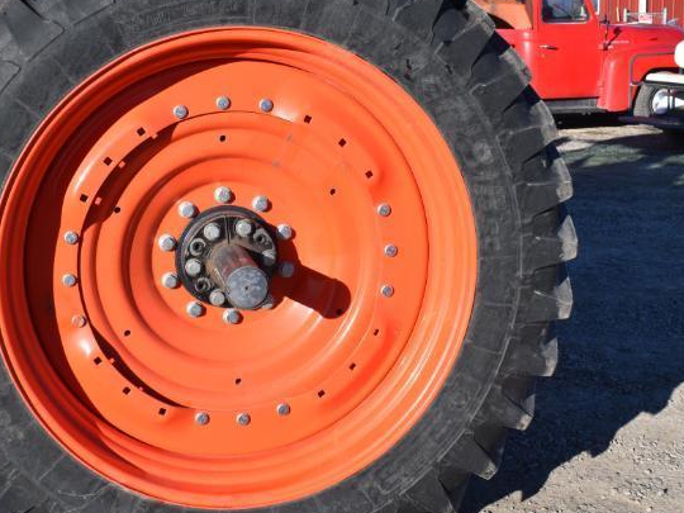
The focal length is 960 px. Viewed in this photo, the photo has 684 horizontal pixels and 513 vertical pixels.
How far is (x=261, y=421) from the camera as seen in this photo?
235cm

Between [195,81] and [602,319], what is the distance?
2.97 m

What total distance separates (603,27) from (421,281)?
38.2ft

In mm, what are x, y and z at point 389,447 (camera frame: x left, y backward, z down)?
(-110, -2343, 454)

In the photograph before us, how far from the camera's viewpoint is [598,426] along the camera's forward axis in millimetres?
3420

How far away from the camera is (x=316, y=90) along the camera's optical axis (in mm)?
2315

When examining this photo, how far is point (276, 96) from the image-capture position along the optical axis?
2305 millimetres

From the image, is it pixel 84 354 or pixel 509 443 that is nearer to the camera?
pixel 84 354

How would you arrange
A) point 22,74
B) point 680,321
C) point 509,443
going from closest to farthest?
1. point 22,74
2. point 509,443
3. point 680,321

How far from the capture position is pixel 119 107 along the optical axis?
2.23 m

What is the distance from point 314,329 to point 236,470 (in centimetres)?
39

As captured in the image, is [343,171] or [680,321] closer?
[343,171]

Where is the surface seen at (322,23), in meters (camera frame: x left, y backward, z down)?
(0.04, -2.19, -0.54)

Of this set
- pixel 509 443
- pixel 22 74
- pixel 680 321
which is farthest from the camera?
pixel 680 321

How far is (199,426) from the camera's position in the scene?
2326 millimetres

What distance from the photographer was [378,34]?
2213 mm

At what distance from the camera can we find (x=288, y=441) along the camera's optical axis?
2.38 metres

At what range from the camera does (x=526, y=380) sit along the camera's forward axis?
240cm

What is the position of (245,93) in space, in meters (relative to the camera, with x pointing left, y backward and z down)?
(0.23, -2.29, -0.39)

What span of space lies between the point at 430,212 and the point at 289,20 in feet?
1.93

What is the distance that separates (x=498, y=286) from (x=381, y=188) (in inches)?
14.3

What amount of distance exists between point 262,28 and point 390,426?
3.28 feet

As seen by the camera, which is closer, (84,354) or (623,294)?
(84,354)
